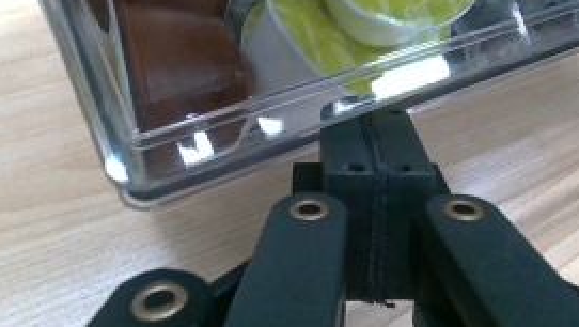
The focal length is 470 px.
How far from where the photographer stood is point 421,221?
0.078m

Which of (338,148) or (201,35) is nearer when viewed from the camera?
(338,148)

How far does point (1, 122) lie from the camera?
0.203 meters

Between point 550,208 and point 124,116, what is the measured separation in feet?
0.602

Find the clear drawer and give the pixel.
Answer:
(229,146)

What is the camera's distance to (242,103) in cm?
12.4

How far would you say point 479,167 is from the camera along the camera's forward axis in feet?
0.687

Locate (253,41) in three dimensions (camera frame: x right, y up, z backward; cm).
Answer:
(-1.1, 3.7, -14.0)

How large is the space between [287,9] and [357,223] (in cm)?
7.1

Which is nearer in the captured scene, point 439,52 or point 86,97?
point 86,97

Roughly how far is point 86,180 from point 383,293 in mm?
142

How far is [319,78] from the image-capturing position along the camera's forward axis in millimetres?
123

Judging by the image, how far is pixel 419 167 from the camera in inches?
3.50

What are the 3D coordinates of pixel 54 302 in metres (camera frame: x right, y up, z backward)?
(-0.080, -0.047, -0.167)

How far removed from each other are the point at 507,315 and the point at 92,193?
0.170 m

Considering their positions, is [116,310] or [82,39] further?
[82,39]

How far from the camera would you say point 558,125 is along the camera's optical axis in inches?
8.95

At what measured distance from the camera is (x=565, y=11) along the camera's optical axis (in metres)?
0.181
